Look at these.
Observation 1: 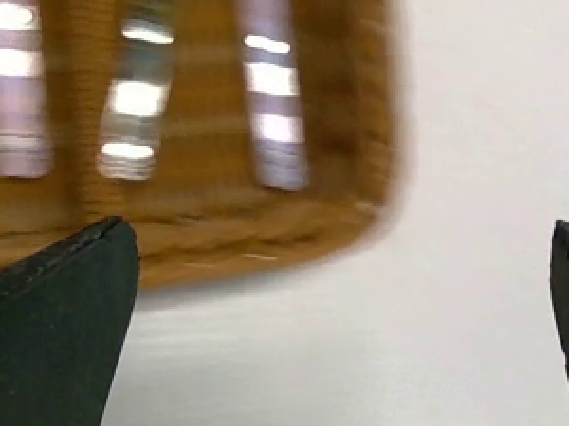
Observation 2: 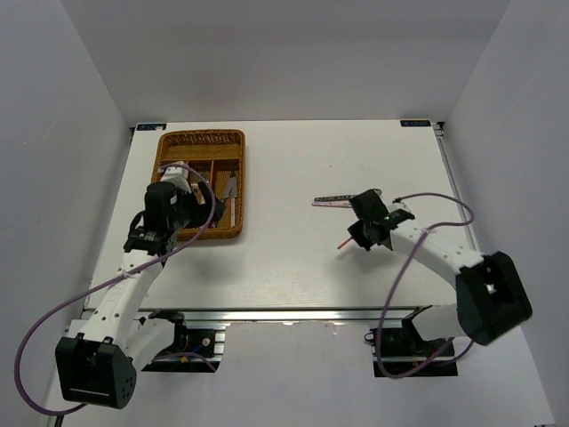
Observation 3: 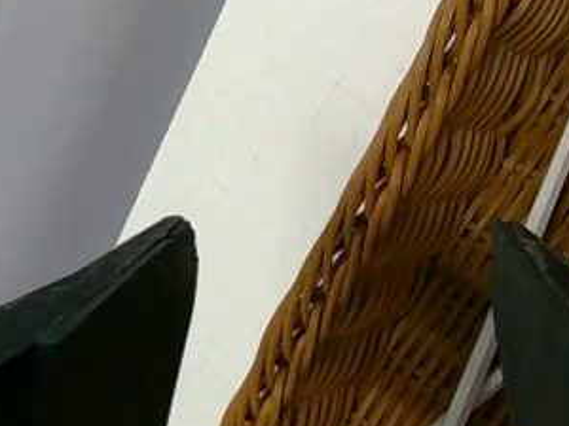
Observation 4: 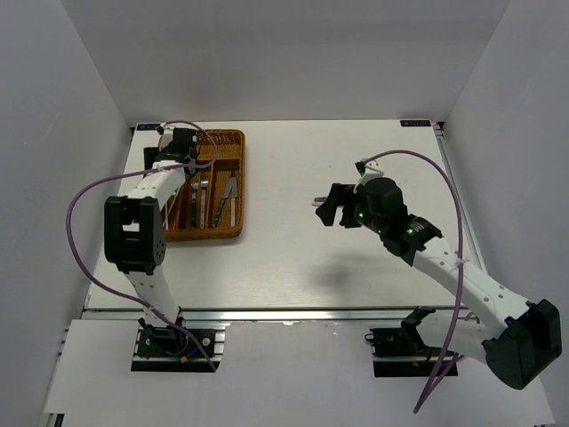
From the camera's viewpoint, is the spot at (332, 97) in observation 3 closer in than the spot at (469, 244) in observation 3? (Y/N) N
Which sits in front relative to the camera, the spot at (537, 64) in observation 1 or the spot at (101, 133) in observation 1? It looks like the spot at (101, 133) in observation 1 is nearer.
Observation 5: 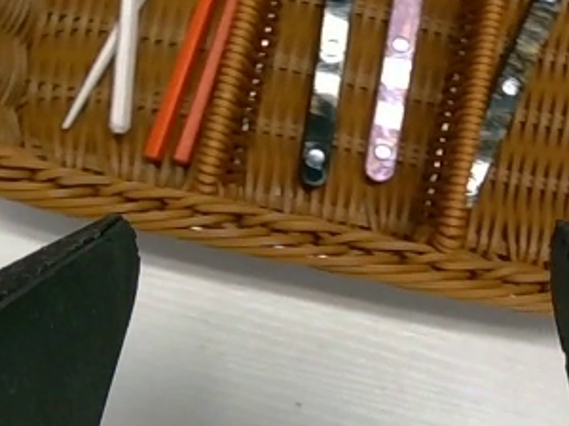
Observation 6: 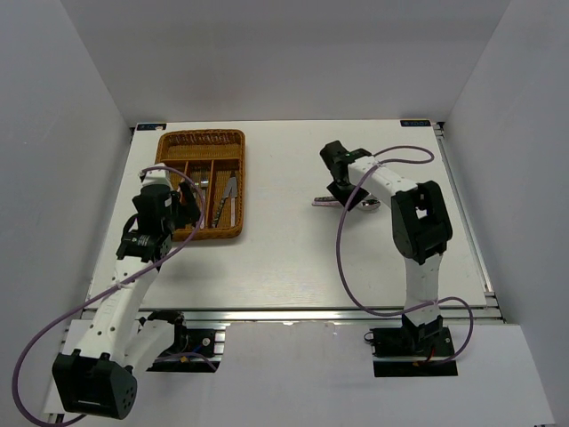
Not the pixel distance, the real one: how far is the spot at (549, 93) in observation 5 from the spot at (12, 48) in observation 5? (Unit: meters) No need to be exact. About 0.22 metres, straight-line.
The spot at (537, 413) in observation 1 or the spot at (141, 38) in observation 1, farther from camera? The spot at (537, 413) in observation 1 is the more distant one.
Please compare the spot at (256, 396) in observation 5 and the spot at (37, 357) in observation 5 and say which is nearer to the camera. The spot at (37, 357) in observation 5, I think.
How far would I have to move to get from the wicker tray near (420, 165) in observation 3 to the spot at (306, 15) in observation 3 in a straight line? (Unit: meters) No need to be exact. My estimate is 0.11 metres.
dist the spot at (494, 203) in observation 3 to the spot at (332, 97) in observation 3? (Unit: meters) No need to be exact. Around 0.08 metres, point to point.
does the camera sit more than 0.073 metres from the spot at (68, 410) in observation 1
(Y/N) Y
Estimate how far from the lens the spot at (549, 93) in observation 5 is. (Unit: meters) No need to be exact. Maybe 0.31 metres.
